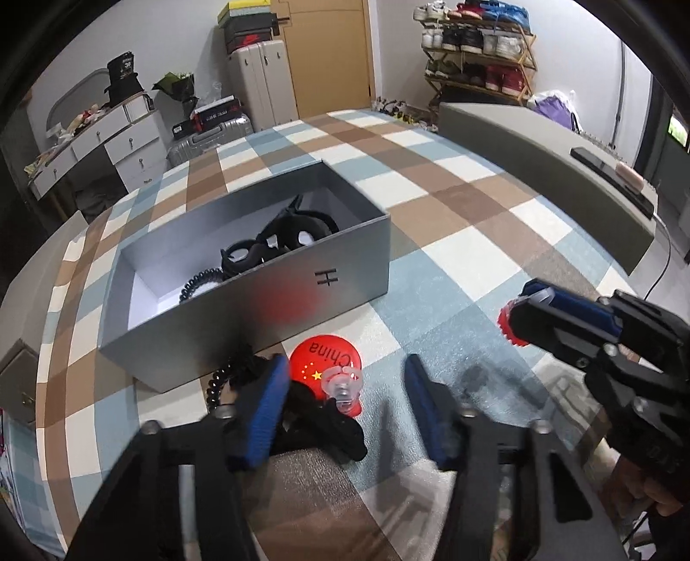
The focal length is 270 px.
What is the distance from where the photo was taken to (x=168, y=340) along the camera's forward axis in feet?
0.393

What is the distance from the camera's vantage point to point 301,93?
1.657 m

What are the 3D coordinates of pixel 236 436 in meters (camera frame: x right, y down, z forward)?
(-0.032, 0.042, 0.066)

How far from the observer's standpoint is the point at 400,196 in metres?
0.257

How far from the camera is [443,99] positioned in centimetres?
124.1

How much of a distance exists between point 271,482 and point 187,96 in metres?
1.956

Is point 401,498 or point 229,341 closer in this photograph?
point 401,498

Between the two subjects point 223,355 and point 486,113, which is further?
point 486,113

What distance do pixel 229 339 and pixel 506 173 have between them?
1.239ft

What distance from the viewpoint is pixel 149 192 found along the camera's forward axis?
0.374 metres

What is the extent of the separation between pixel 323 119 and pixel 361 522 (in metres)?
0.619

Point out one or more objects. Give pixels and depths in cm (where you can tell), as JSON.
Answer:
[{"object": "grey open box", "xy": [277, 303], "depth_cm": 14.0}, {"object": "black coil tie", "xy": [199, 283]}, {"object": "clear clip", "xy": [343, 386]}]

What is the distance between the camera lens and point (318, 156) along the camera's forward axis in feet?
1.122

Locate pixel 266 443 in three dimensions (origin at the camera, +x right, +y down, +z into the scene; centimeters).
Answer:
(-2.7, 5.0, 7.7)

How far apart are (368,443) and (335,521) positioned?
0.048m

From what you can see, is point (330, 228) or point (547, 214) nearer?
point (330, 228)

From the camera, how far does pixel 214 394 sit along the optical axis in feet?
0.459

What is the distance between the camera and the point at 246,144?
1.407 feet
